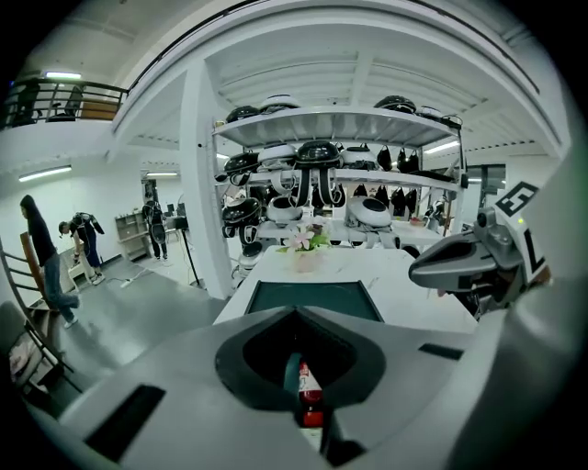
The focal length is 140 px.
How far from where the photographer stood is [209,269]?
117.9cm

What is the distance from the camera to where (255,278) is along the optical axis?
18.00 inches

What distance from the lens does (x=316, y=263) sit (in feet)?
1.740

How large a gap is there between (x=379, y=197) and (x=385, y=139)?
608 millimetres

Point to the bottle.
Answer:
(310, 397)

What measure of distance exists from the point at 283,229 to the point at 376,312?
89.1cm

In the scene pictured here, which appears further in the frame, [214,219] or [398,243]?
[214,219]

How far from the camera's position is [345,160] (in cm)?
87.5

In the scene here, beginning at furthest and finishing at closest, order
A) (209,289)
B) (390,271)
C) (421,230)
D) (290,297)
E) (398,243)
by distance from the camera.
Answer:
(209,289) → (421,230) → (398,243) → (390,271) → (290,297)

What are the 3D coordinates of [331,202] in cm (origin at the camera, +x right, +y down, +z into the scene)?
(23.1, -20.7, 81.5)

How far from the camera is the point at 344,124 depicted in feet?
2.857

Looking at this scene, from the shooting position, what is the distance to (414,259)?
0.512 meters

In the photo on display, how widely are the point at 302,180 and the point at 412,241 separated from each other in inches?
36.29

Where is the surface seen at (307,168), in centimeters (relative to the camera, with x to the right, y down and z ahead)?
(8.8, -42.4, 81.2)

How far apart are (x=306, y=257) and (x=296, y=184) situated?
61.7 cm

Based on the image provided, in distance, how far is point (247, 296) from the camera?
1.238 ft

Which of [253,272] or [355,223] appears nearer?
[253,272]

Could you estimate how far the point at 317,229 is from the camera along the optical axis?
48.4 centimetres
